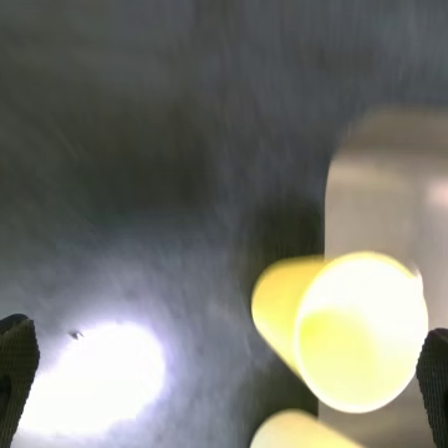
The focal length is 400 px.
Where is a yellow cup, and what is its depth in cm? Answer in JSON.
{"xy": [344, 316], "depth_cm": 24.8}
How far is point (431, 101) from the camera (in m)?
0.336
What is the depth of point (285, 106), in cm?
28.9
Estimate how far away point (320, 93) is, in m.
0.299
